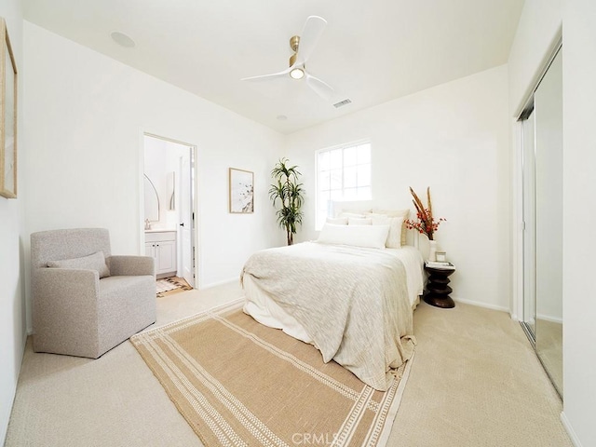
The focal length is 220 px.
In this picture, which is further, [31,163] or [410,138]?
[410,138]

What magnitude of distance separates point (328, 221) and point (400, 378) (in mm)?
2156

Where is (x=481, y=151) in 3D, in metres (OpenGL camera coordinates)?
(2.27, 0.89, -2.66)

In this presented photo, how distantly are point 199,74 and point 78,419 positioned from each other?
3354 mm

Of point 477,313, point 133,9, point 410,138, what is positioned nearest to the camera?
point 133,9

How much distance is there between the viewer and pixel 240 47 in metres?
2.29

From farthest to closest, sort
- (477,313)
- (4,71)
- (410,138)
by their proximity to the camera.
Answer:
(410,138) → (477,313) → (4,71)

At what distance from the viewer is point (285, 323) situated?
204 cm

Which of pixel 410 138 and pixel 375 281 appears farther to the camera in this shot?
pixel 410 138

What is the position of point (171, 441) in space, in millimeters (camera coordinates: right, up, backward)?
(-606, -1048, -1035)

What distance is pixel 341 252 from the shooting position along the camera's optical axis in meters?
2.24

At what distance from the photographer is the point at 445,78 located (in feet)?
9.16

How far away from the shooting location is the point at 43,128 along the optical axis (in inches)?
81.4

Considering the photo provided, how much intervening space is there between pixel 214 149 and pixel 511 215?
4.00 m

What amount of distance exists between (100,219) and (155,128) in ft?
4.29

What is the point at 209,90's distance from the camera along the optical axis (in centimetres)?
311

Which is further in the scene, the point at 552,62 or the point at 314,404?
the point at 552,62

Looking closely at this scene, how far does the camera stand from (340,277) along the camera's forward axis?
5.46 feet

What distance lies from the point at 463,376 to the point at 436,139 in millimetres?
2770

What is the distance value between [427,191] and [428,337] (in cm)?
191

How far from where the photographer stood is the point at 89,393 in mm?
1310

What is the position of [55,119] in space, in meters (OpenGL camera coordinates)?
(-2.39, 1.02, -2.13)

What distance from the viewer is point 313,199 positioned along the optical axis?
425cm
